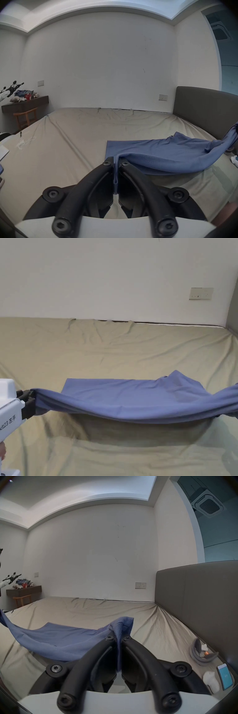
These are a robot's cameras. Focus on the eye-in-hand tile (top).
Q1. Tell me: the point at (x=166, y=130) or the point at (x=84, y=60), which is nearer the camera?
A. the point at (x=166, y=130)
B. the point at (x=84, y=60)
A1. A

Q2. Need depth of the point at (x=137, y=112) from the camera.
A. 785 mm
B. 1225 mm
A2. B

Q3. Distance, the point at (x=59, y=142) to the point at (x=111, y=77)?
A. 2057 mm
B. 1093 mm
A3. B

Q4. Tell which is farther away: the point at (x=59, y=142) or the point at (x=111, y=77).
A. the point at (x=59, y=142)
B. the point at (x=111, y=77)
A4. B

Q5. Camera-to-point at (x=69, y=88) range?
A. 618 mm
B. 1195 mm
A5. B

Q6. So how far away from us is the point at (x=68, y=98) in this picture?
A. 701 mm
B. 1250 mm
A6. B

